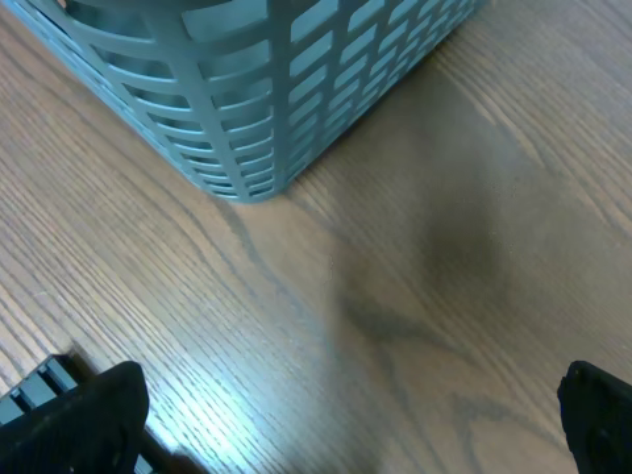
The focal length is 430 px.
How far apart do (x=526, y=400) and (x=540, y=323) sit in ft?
0.206

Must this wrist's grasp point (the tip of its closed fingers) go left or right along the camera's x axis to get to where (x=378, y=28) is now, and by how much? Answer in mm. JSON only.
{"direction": "right", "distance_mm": 24}

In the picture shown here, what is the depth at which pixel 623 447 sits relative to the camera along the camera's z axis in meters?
0.068

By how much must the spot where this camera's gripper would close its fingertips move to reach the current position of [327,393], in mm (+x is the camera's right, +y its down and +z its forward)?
(2, 82, 222)

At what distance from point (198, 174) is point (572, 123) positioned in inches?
13.56

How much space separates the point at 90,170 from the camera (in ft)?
1.174

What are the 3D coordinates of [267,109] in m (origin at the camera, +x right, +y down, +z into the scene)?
(-0.021, -0.056, 0.192)

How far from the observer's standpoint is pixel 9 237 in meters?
0.341

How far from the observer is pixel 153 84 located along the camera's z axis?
16.1cm

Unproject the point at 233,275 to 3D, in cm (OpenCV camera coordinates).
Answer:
(-6.3, 3.0, 33.9)

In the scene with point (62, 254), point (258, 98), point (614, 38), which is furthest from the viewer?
point (614, 38)

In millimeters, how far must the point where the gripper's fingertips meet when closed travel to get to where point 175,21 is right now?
110

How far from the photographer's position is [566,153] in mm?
379

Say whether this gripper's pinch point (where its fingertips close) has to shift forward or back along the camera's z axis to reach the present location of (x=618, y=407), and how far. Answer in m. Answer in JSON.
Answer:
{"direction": "back", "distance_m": 0.024}

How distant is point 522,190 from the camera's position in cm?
36.8

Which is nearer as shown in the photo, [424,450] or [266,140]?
[266,140]

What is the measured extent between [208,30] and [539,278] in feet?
1.059

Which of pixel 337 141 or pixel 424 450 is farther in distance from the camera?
pixel 337 141

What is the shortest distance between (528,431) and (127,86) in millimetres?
344

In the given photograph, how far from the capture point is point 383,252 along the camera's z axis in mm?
348

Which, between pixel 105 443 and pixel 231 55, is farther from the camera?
pixel 231 55

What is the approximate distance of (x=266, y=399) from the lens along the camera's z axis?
31.5 centimetres

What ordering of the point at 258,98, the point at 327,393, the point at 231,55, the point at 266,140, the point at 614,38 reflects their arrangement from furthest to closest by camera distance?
the point at 614,38, the point at 327,393, the point at 266,140, the point at 258,98, the point at 231,55

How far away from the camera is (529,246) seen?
35.3 centimetres

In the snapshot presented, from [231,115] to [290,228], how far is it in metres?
0.175

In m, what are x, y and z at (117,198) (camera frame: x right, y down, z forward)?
(-0.157, -0.031, 0.353)

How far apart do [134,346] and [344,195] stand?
0.197 meters
